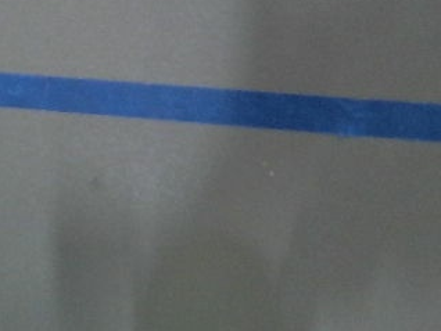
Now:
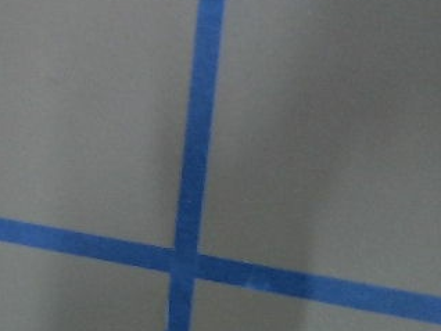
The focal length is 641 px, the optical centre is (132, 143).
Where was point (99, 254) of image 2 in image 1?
out of view
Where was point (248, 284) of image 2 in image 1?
out of view
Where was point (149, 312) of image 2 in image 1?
out of view
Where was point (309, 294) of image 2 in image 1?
out of view
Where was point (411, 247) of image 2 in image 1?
[65, 21]
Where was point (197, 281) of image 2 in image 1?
out of view
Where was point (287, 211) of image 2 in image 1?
out of view
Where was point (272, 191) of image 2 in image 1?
out of view
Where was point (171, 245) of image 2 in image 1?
out of view
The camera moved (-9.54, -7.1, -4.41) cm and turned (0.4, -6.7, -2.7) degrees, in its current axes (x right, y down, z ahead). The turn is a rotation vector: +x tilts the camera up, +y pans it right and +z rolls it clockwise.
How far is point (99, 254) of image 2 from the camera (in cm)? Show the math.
Match in image 1: out of view, so can't triangulate
Depth ≈ 26.2 cm
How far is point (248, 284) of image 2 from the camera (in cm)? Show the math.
Match in image 1: out of view, so can't triangulate
Depth ≈ 24.6 cm
